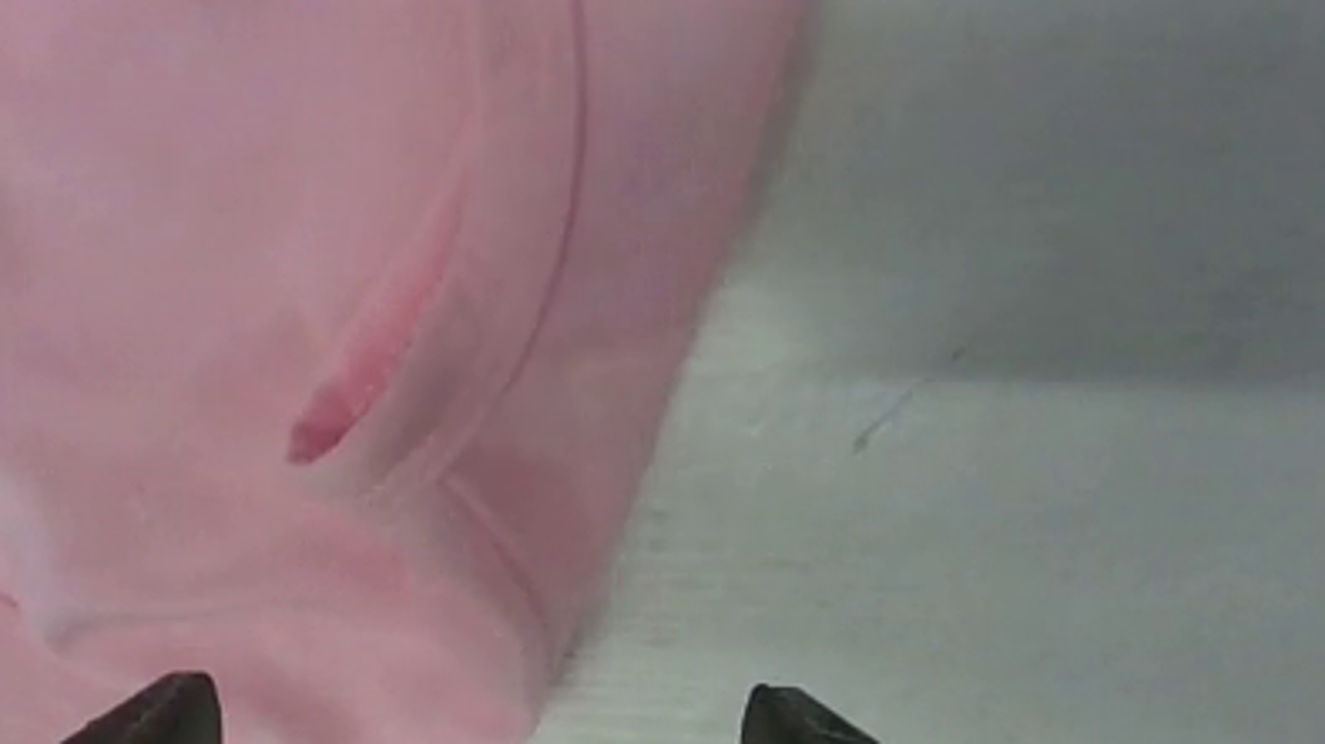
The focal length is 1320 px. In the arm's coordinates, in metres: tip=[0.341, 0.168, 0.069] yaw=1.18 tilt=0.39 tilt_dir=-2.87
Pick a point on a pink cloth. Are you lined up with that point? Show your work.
Pink cloth: at (82, 216)
Spot straight below the gripper: (598, 444)
Gap right in the picture ≈ -0.081 m
Gap up in the picture ≈ 0.029 m
Picture right, in the arm's axes = (cos(yaw), sin(yaw)) = (cos(1.18), sin(1.18)) = (0.381, 0.925)
Picture up, in the arm's axes = (-sin(yaw), cos(yaw)) = (-0.925, 0.381)
Move = gap right · picture right + gap up · picture up = -0.081 · (0.381, 0.925) + 0.029 · (-0.925, 0.381) = (-0.058, -0.064) m
Target = tip + move = (0.341, 0.168) + (-0.058, -0.064) = (0.283, 0.104) m
Distance to move = √((-0.058)² + (-0.064)²) = 0.086 m
Lined up (within 0.02 m)? 0.086 ≥ 0.02, so no
